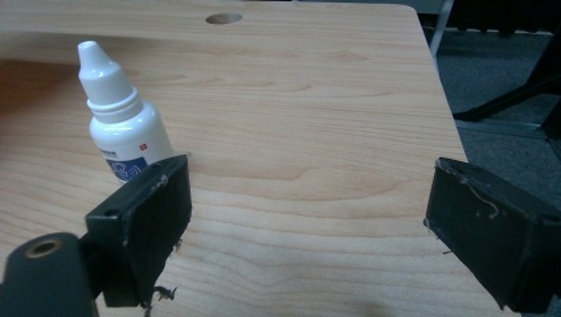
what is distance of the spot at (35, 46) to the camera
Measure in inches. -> About 13.2 inches.
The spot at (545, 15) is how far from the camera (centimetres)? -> About 156.2 centimetres.
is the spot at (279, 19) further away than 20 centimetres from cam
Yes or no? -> Yes.
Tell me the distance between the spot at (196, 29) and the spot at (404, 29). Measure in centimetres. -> About 25.2 centimetres.
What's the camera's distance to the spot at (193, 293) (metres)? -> About 0.121 metres.
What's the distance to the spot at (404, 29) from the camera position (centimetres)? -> About 33.5 centimetres.
